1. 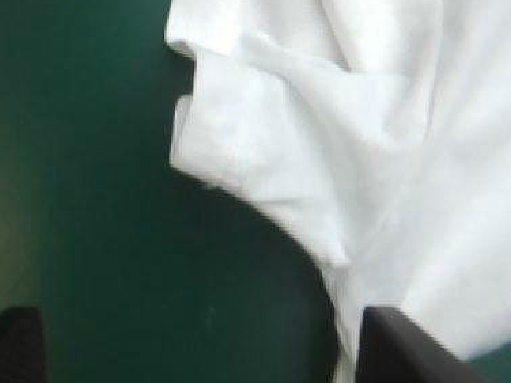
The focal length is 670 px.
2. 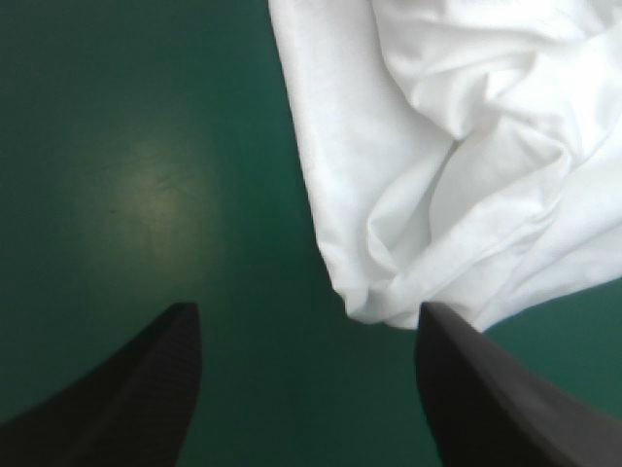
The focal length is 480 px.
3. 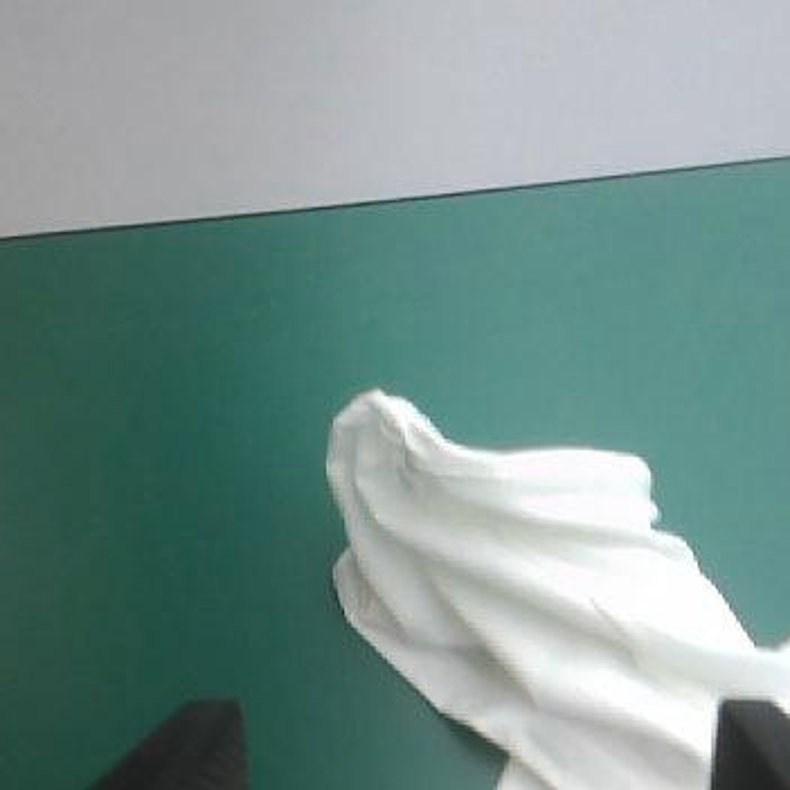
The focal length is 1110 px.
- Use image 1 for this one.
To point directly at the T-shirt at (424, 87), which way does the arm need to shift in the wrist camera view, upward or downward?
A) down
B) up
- B)
